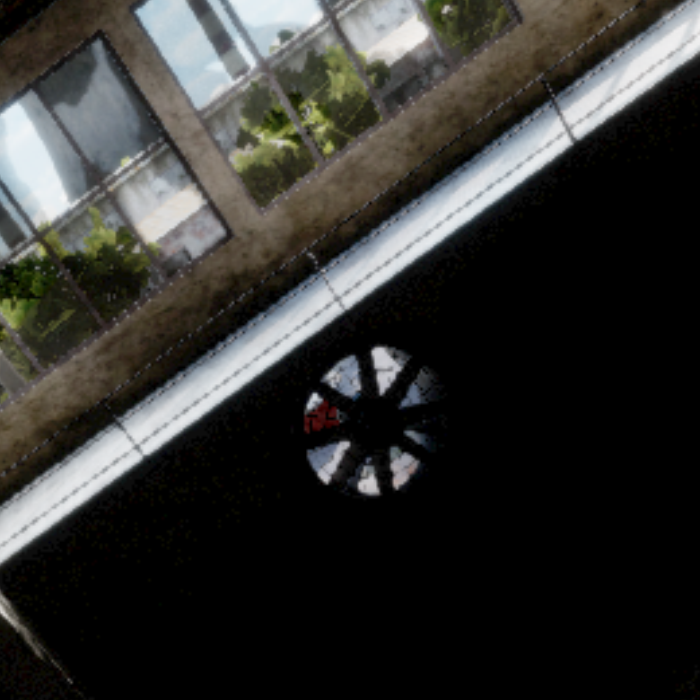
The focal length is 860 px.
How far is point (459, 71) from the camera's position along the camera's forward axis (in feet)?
36.5

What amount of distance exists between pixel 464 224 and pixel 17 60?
5099 mm

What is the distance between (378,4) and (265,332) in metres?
50.2

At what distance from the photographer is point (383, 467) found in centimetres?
1131

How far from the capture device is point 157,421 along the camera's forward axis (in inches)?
348

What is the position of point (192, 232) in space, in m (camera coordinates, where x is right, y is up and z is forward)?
(-5.82, 4.00, 31.48)

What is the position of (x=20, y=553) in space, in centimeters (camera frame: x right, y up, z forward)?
(-310, -190, 752)

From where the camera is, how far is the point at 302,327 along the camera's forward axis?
8.74m

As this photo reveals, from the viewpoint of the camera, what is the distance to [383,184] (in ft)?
36.0

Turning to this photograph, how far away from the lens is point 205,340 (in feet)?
34.2

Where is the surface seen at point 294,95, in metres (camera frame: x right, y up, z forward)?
(-1.87, 7.01, 26.49)

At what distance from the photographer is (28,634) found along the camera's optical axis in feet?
23.8

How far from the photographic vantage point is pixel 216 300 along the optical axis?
10.4 meters

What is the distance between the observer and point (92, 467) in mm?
8725
